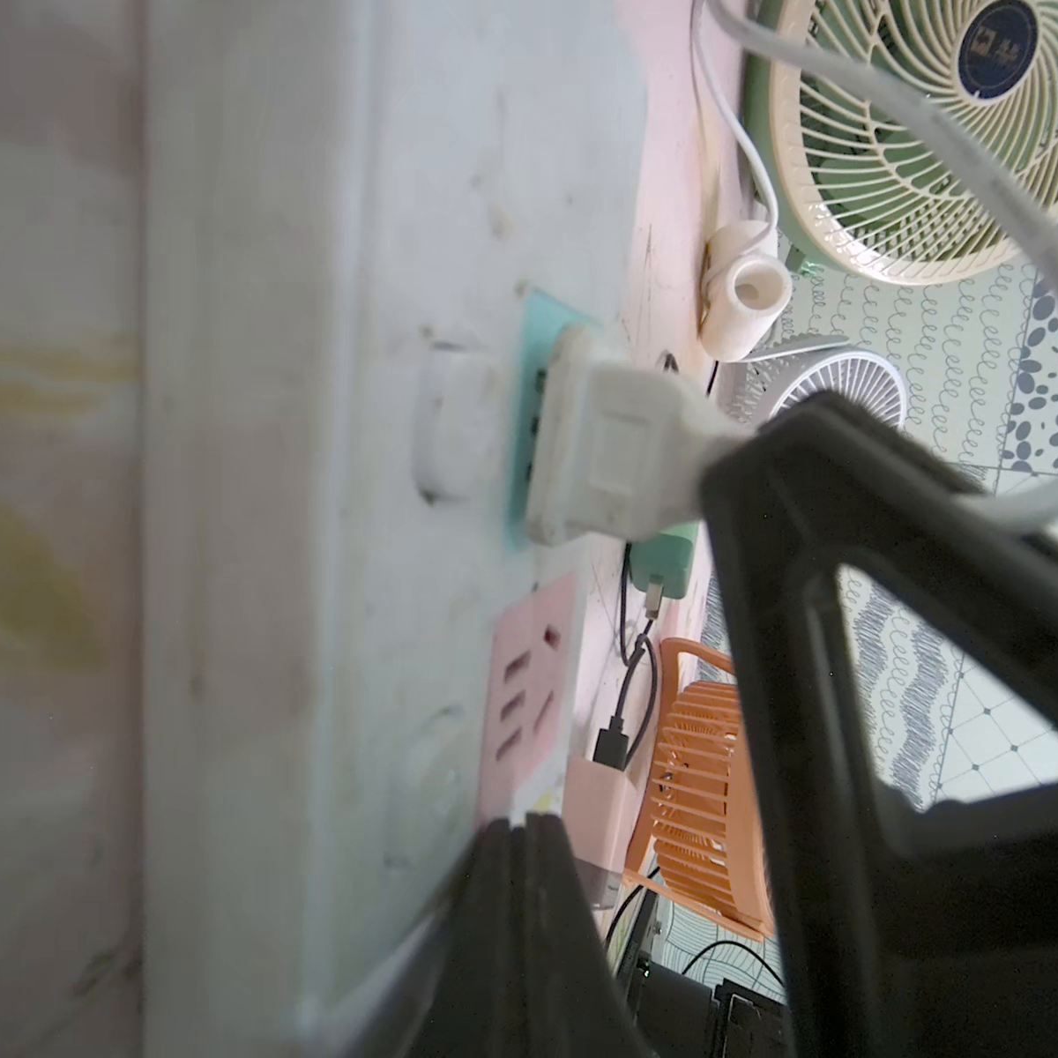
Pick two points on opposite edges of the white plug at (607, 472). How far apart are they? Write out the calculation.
Physical span: about 2.4 cm
Edge pixels: (573, 538), (661, 372)
Span in the image = sqrt((661 - 573)^2 + (538 - 372)^2) = 188 px
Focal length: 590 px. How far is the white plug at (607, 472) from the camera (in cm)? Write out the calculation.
Distance = focal length * physical span / span in the image = 590 * 2.4 / 188 = 7.5 cm
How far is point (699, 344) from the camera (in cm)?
37.1
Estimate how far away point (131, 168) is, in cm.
5.9
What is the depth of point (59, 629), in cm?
6.1
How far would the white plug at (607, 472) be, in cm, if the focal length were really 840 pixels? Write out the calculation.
Distance = focal length * physical span / span in the image = 840 * 2.4 / 188 = 10.7 cm
